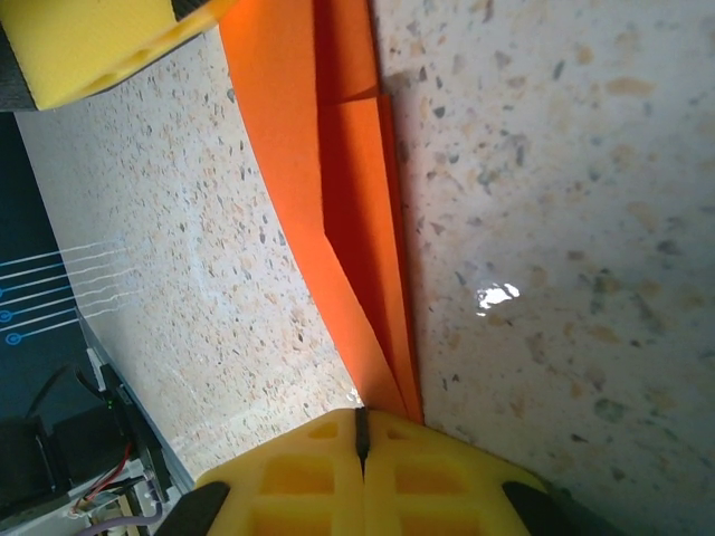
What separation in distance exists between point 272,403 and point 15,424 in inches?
15.20

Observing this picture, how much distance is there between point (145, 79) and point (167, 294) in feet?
0.32

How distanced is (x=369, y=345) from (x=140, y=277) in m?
0.20

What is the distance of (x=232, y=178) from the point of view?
0.378 feet

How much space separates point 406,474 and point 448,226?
39 millimetres

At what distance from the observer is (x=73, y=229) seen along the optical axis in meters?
0.42

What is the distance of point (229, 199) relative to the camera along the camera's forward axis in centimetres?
12.1

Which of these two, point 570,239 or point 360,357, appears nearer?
point 570,239

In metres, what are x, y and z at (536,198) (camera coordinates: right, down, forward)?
(0.022, -0.009, 0.053)

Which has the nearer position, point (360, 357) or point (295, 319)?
point (360, 357)

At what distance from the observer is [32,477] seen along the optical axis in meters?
0.37

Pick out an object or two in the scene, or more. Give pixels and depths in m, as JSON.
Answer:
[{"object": "half-folded paper plane", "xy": [346, 190], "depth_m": 0.076}, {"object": "table", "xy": [559, 223], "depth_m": 0.052}]

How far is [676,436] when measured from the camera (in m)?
0.05

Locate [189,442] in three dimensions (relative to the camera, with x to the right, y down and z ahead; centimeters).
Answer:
(-10.5, 10.6, 26.9)

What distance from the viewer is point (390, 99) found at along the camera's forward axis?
0.216 ft

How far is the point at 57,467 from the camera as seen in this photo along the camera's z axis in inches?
15.32

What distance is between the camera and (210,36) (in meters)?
0.10

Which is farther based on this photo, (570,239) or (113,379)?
(113,379)
